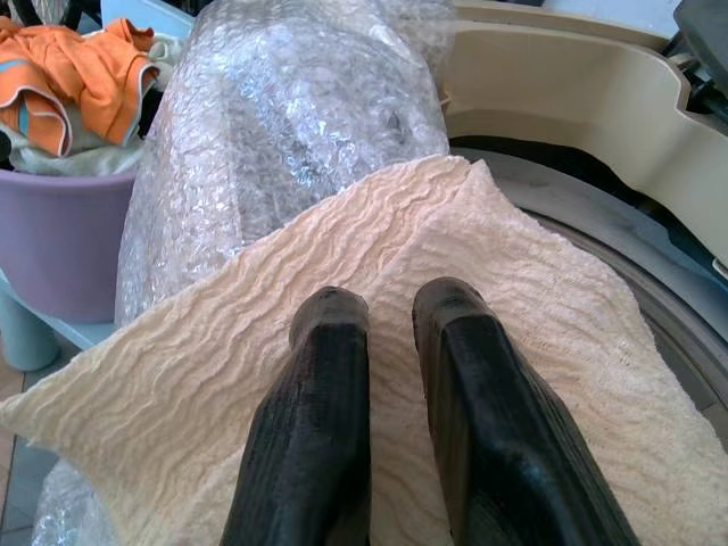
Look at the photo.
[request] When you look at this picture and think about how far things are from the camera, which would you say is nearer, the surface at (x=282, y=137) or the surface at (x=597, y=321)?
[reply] The surface at (x=597, y=321).
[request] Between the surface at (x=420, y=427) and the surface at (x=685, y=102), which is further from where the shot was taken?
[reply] The surface at (x=685, y=102).
